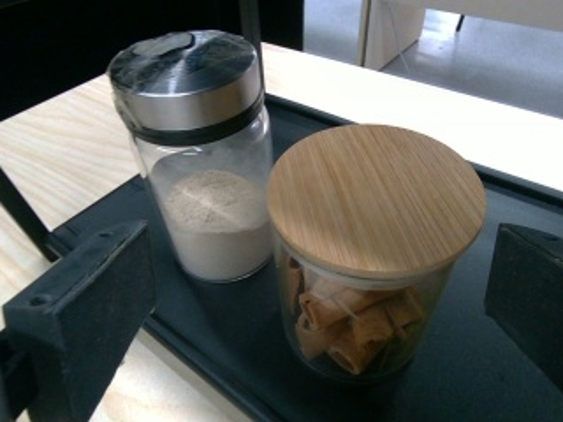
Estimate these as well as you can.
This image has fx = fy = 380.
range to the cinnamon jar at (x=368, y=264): 4.0 inches
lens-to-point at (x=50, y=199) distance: 10.4 inches
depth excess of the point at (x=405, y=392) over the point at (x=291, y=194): 1.7 inches
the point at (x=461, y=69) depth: 72.7 inches
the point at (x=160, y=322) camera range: 7.5 inches
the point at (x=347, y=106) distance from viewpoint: 13.5 inches
